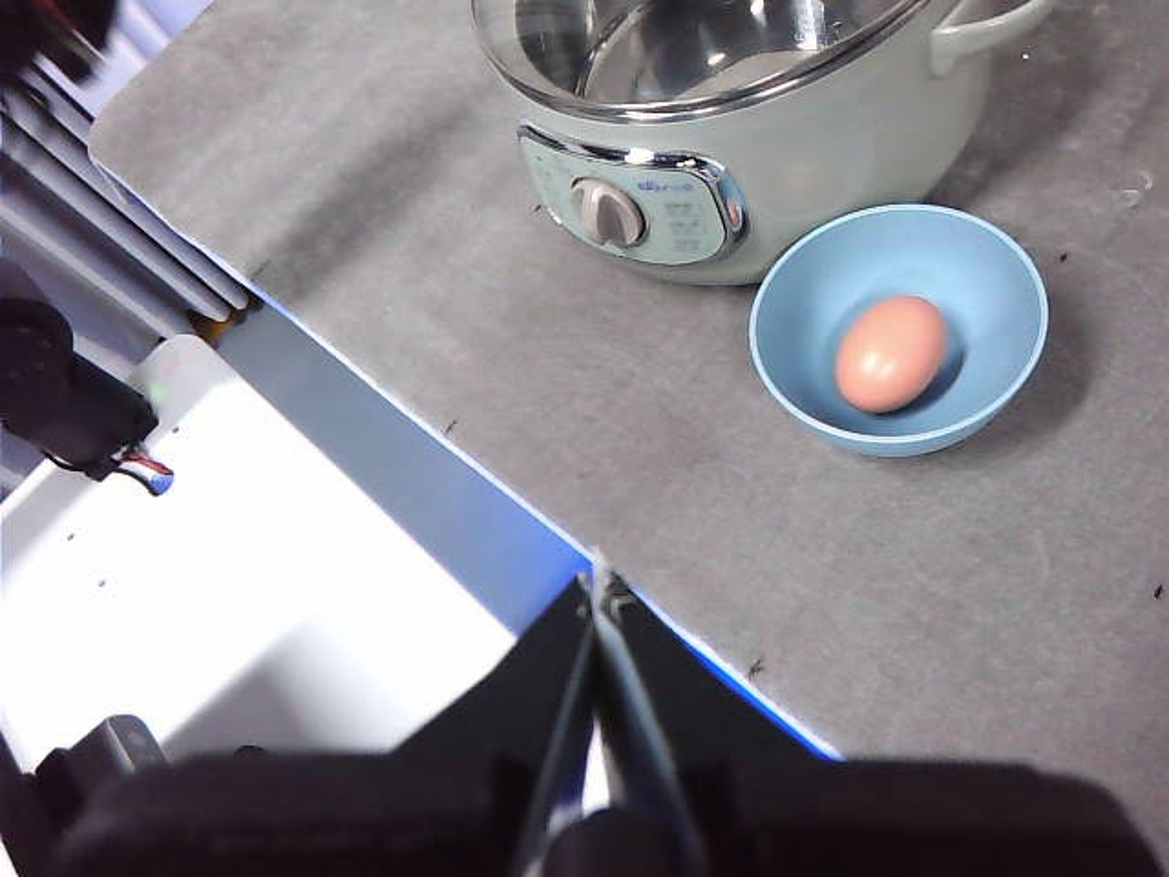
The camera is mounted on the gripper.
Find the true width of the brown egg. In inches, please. 1.6 in
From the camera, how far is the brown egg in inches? 14.3 in
